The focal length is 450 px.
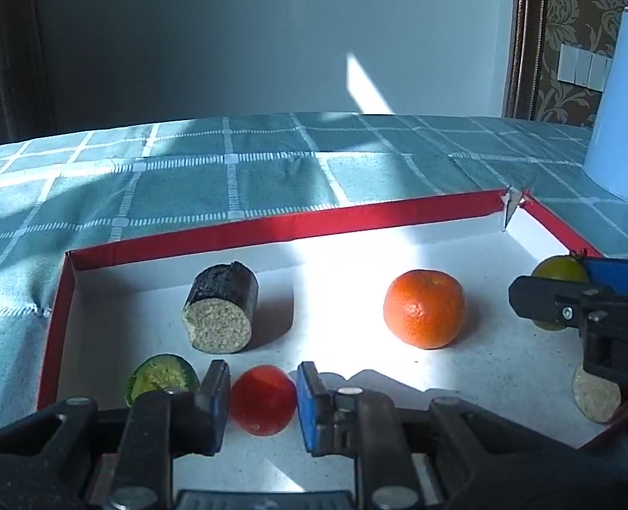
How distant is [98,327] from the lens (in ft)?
0.726

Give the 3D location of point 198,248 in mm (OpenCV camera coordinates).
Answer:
(-67, -4, 253)

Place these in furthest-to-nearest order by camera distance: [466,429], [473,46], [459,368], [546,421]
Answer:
[473,46] → [459,368] → [546,421] → [466,429]

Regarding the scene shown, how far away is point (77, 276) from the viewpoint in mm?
229

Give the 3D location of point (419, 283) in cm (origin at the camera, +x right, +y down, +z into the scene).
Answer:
(5.3, 1.4, 21.9)

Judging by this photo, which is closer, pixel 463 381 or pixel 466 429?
pixel 466 429

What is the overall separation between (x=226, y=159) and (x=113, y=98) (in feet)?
2.781

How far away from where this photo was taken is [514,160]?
0.484 metres

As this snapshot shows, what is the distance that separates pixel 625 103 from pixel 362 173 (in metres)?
0.338

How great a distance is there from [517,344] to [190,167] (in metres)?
0.322

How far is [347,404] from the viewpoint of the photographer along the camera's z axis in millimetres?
105

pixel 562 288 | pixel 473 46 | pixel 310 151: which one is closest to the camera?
pixel 562 288

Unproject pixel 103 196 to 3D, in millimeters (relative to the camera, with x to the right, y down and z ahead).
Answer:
(-183, -52, 357)

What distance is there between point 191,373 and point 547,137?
62.7cm

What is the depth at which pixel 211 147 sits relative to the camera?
1.504 feet

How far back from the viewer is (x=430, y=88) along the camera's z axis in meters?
1.013

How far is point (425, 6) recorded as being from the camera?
90.7 cm

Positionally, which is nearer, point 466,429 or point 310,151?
point 466,429

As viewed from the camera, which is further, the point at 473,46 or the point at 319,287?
the point at 473,46

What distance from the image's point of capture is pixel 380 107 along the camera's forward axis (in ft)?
3.452

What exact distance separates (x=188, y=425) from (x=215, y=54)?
1074 millimetres

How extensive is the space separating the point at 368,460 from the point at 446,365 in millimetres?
156

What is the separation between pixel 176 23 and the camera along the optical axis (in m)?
0.959
